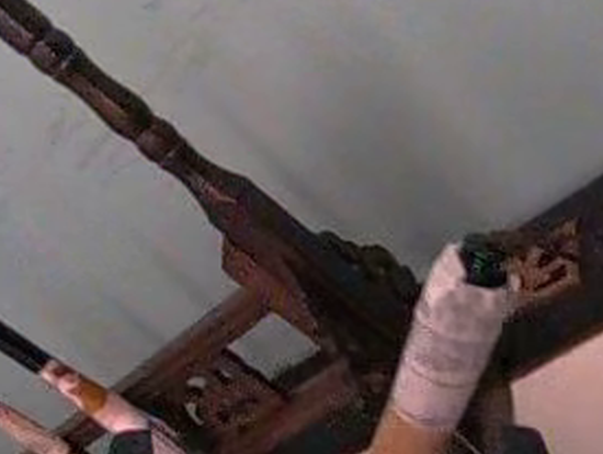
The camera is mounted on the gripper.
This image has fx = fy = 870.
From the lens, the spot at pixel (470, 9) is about 340 mm away.
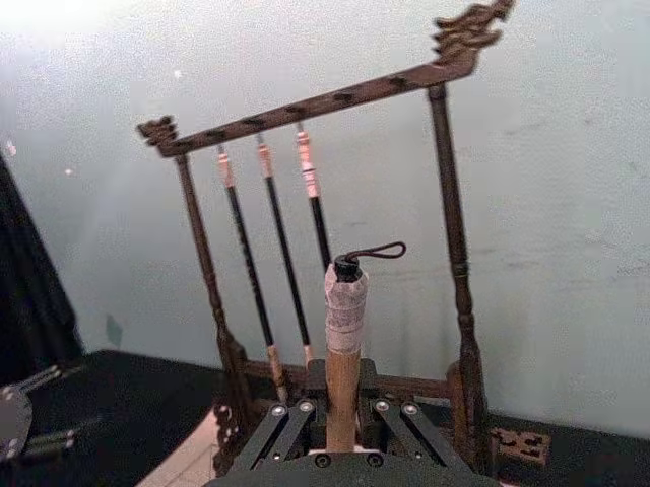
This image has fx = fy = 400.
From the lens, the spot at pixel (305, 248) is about 500 mm away.
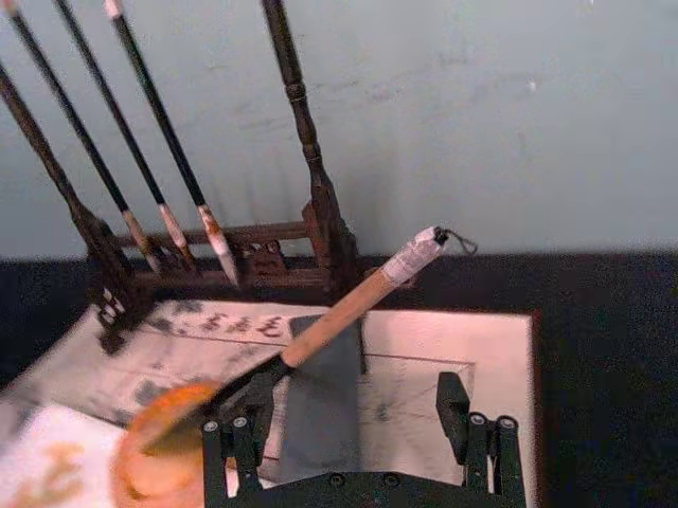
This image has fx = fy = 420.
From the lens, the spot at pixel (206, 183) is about 495 mm away.
